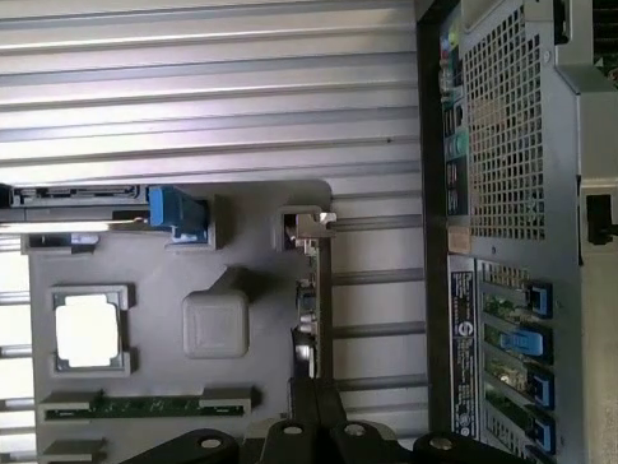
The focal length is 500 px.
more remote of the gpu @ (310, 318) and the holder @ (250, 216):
The holder
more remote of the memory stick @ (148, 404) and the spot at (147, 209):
The memory stick @ (148, 404)
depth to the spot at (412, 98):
37.2 cm
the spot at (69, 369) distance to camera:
33.9 cm
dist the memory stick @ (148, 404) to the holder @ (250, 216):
15.2 cm
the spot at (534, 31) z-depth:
23.1 cm
